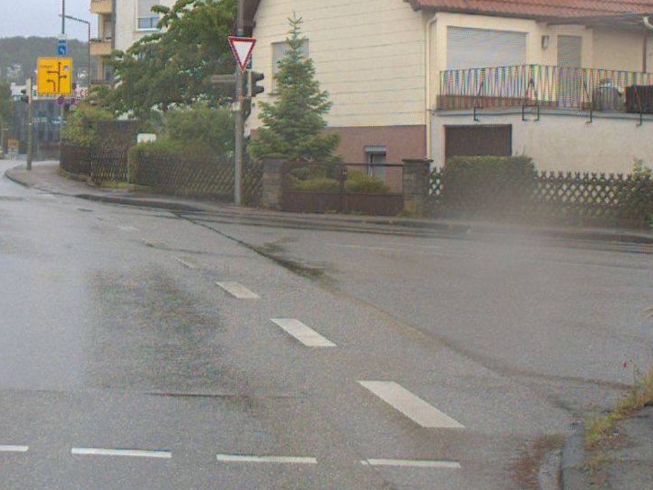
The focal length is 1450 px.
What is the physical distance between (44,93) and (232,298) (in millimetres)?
49268

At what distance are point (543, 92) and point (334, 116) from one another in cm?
502

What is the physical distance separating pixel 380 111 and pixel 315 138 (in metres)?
3.05

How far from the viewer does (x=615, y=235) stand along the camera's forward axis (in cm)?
2525

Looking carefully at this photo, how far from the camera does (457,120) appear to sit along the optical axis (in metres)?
32.5

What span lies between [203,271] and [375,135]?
18.9 meters

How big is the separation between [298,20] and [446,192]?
917 cm

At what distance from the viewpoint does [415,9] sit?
3326 centimetres

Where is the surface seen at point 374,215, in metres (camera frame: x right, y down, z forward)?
(0.90, -0.54, 28.27)

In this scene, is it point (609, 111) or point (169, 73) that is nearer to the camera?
point (609, 111)

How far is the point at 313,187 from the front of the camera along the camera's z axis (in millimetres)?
31397

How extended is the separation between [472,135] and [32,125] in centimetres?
2248

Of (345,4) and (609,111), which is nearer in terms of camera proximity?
(609,111)

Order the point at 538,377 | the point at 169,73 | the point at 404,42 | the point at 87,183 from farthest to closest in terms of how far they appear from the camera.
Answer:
1. the point at 169,73
2. the point at 87,183
3. the point at 404,42
4. the point at 538,377

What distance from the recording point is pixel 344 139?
117 ft

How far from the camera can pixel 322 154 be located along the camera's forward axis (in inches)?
1265

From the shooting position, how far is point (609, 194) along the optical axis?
31864 mm

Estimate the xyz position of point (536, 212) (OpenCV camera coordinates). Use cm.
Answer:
(393, -60, 2805)

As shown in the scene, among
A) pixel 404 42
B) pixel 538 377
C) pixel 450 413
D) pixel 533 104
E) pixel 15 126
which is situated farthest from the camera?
pixel 15 126

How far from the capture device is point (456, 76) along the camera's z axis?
109ft

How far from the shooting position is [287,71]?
32380 mm

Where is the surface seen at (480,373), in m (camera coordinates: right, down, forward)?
(1.02, 0.82, 10.04)
